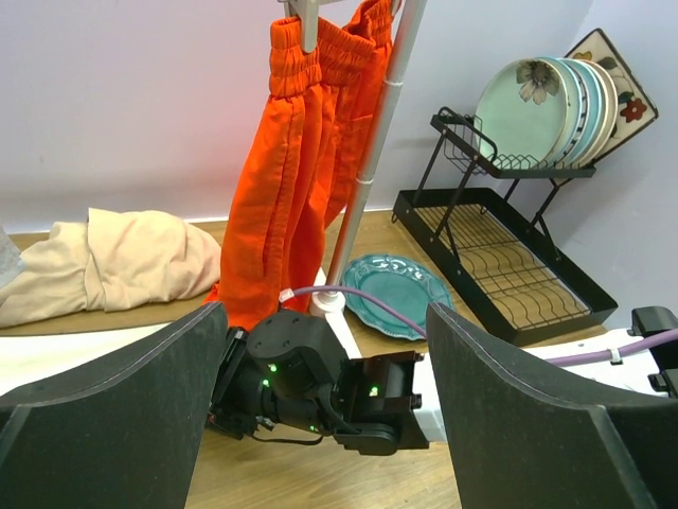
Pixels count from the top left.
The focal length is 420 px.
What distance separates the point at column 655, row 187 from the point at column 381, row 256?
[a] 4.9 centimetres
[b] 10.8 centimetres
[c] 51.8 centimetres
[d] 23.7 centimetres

c

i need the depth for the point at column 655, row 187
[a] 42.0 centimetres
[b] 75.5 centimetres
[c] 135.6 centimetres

b

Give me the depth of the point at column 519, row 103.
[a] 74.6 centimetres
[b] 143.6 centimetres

a

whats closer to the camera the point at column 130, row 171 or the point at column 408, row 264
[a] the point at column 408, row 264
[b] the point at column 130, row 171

b

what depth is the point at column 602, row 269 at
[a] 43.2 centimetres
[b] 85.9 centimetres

b

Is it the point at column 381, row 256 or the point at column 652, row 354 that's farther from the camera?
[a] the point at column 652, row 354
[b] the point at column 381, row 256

b

